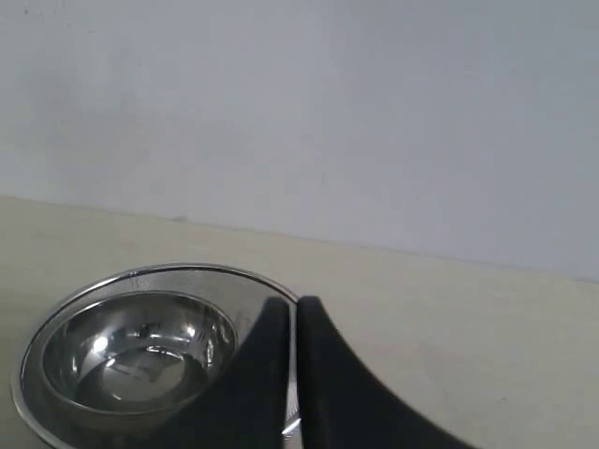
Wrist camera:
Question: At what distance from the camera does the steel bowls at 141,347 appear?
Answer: Measured from the camera, the steel bowls at 141,347 is 34.6cm away.

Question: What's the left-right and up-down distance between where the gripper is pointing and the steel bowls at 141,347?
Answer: To aim the arm at the steel bowls at 141,347, jog it 11.5cm left and 14.8cm down.

